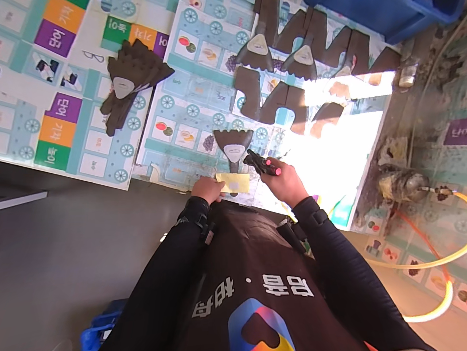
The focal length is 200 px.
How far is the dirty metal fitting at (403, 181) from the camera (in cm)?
65.3
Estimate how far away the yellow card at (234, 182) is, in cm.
65.4
